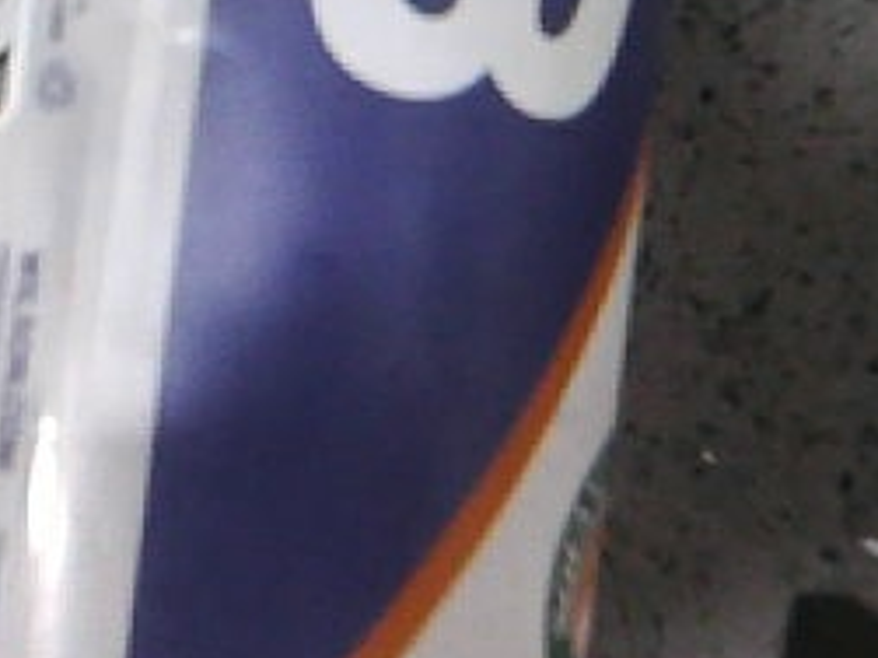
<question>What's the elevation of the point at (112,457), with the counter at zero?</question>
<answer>~73 millimeters.</answer>
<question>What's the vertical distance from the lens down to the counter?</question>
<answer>~219 millimeters.</answer>
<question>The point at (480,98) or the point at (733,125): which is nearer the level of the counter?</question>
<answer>The point at (733,125).</answer>
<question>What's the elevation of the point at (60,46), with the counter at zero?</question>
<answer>~72 millimeters.</answer>
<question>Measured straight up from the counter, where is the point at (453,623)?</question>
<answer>~64 millimeters.</answer>
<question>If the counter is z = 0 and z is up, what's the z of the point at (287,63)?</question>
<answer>~74 millimeters.</answer>
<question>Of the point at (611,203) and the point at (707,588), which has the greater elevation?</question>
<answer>The point at (611,203).</answer>
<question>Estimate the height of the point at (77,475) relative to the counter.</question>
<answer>~72 millimeters.</answer>
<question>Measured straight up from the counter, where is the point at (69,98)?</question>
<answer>~72 millimeters.</answer>
